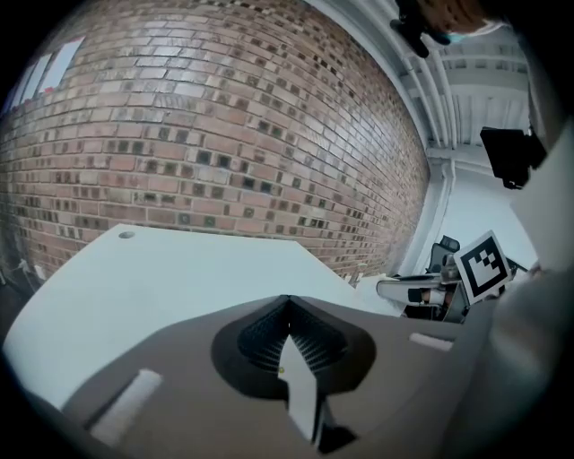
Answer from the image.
In terms of distance from the camera, does the point at column 166, row 207 exceed the point at column 398, row 142?
[A] Yes
[B] No

[B]

Which one is closer to the lens, the point at column 382, row 277 or the point at column 232, row 310, in this image?
[A] the point at column 382, row 277
[B] the point at column 232, row 310

[B]

Note to self: check how much farther the point at column 387, row 190 is from the camera than the point at column 198, row 152.
[A] 36.8 centimeters
[B] 63.5 centimeters
[C] 12.3 centimeters
[D] 21.3 centimeters

[B]

Could you check if the point at column 176, row 169 is closer to the camera than 20 centimeters?
[A] No
[B] Yes

[A]

